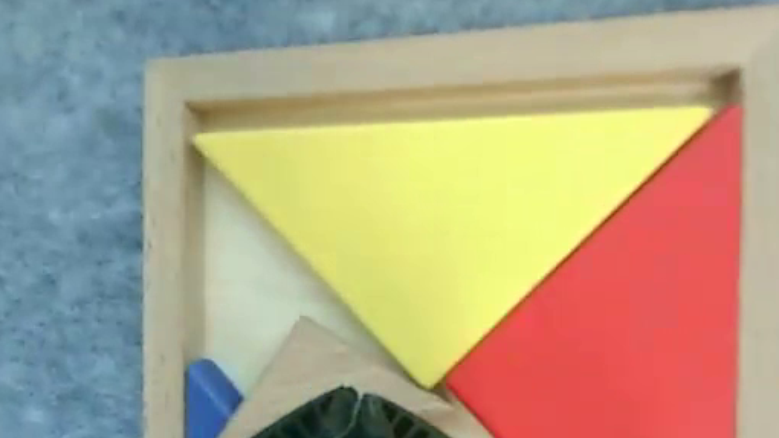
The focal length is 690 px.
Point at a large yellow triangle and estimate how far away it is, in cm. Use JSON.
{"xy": [454, 212], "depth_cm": 12.5}
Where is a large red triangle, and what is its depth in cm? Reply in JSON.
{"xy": [630, 370], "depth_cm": 11.7}
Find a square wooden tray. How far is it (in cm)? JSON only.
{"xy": [474, 54], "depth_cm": 12.4}
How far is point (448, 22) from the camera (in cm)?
13.4
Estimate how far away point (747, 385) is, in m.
0.11
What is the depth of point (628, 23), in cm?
11.8
